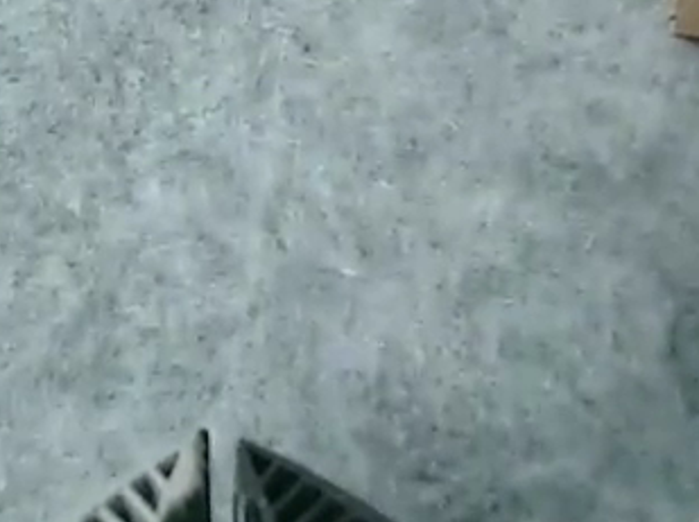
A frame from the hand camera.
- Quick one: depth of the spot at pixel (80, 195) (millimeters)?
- 180 millimeters
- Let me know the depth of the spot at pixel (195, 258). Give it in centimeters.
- 17.5 centimeters
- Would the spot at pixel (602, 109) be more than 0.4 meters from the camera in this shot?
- Nope
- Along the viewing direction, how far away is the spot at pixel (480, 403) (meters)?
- 0.165 meters
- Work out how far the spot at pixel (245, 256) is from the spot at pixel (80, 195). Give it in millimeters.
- 32 millimeters
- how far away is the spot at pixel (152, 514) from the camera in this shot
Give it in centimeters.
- 10.6 centimeters
